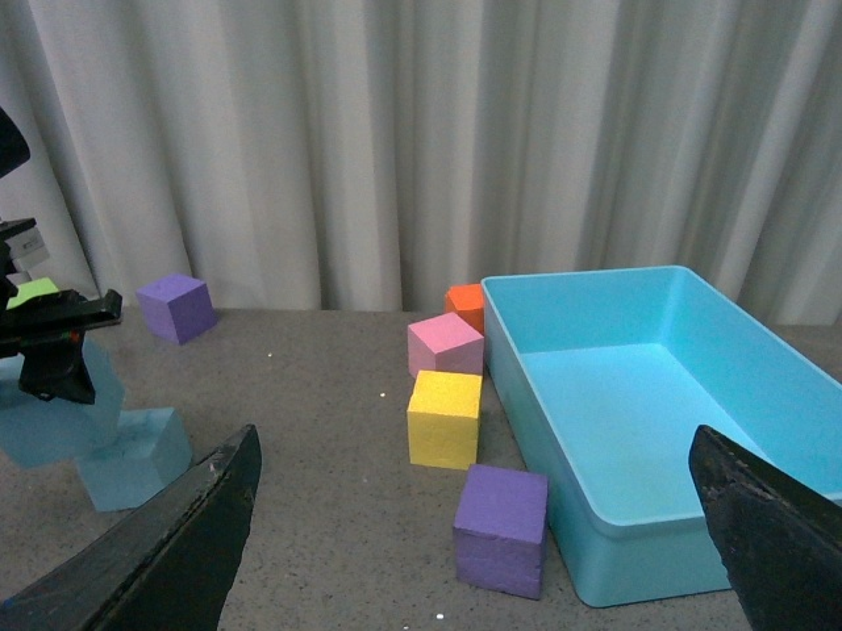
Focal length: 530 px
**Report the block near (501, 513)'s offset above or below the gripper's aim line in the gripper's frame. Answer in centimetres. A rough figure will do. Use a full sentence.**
For the arm to point straight at the block near (501, 513), its up/down shift in gripper coordinates is 22 cm down.

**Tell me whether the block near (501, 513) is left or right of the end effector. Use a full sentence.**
The side of the gripper that the block near (501, 513) is on is the right.

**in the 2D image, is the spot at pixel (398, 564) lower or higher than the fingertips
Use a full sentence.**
The spot at pixel (398, 564) is lower in the 2D image.

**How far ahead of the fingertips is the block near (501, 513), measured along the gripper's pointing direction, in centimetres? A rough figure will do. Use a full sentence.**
The approach depth from the fingertips to the block near (501, 513) is about 16 cm.

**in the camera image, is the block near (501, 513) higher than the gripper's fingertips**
No.

